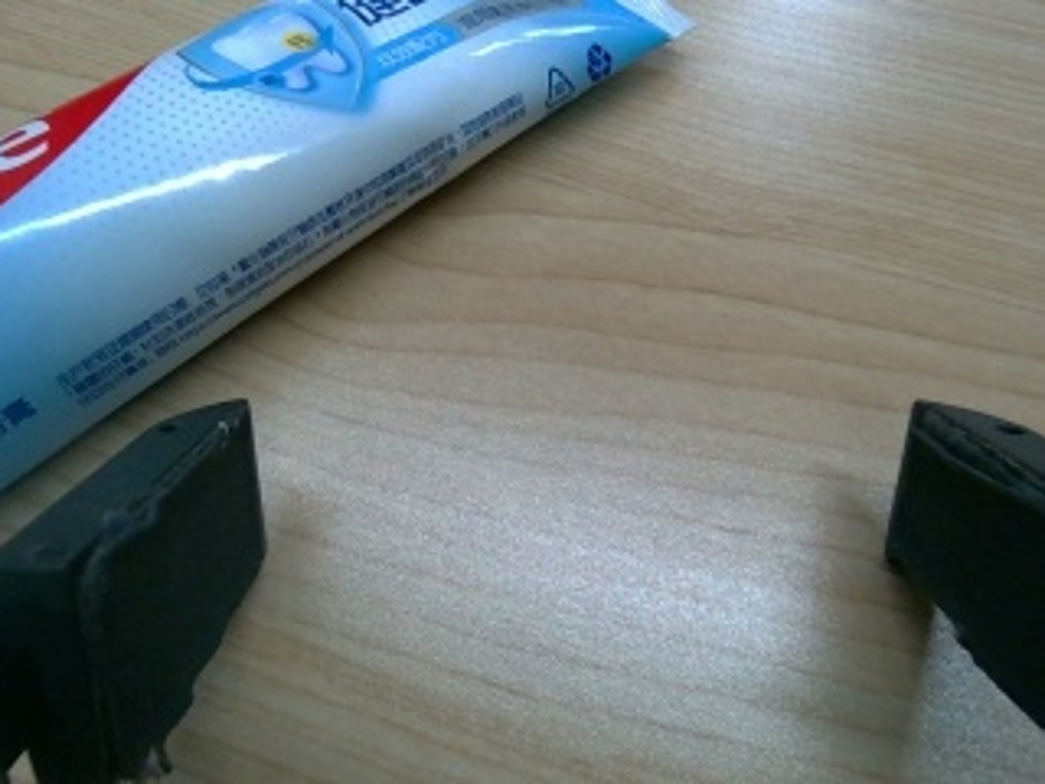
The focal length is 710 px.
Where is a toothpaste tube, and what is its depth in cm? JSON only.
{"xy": [37, 272], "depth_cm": 8.8}
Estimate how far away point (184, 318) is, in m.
0.10
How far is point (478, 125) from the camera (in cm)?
12.0
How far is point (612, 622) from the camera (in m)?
0.10
